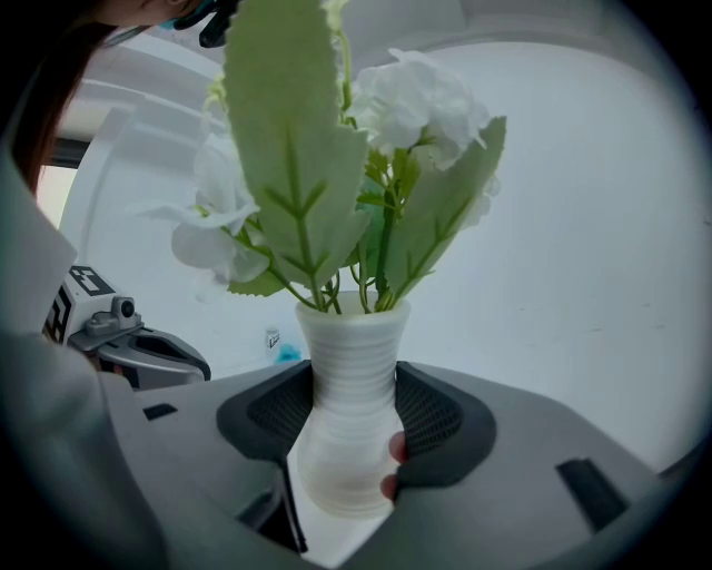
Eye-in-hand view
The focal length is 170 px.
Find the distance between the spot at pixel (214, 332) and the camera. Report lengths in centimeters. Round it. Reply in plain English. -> 46 centimetres.
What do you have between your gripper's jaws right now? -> I'm holding a white ribbed vase between my jaws.
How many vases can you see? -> Just one
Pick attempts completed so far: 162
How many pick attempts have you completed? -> 162 pick attempts
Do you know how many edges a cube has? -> A cube has twelve edges.
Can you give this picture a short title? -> White Flowers in a Vase
